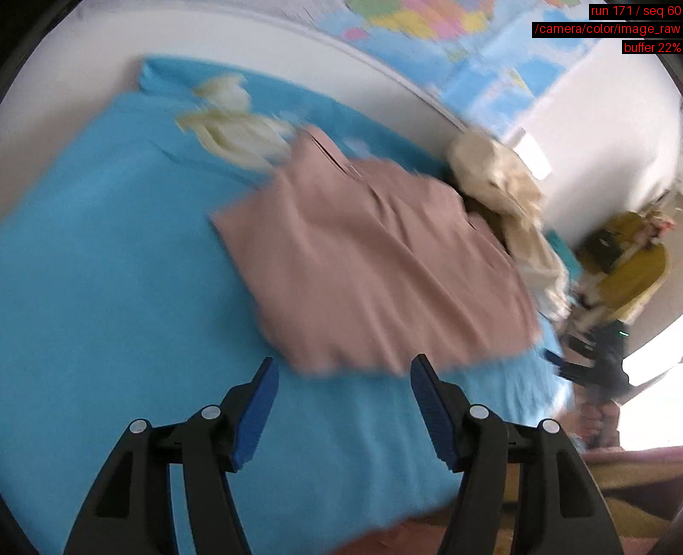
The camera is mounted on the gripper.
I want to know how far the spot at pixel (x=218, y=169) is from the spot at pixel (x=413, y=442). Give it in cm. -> The distance is about 26.9 cm.
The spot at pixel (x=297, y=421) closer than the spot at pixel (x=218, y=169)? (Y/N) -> Y
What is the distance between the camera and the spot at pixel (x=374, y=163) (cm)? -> 30.5 cm.
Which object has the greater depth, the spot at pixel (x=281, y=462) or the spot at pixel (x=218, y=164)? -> Probably the spot at pixel (x=218, y=164).
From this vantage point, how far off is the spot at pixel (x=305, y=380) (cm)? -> Approximately 14.5 cm.
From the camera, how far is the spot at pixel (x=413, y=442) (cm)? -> About 15.3 cm from the camera.
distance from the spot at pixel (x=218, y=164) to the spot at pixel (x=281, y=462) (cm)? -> Best guess: 23.8 cm.
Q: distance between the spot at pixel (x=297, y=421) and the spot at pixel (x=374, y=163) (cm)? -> Around 28.7 cm.
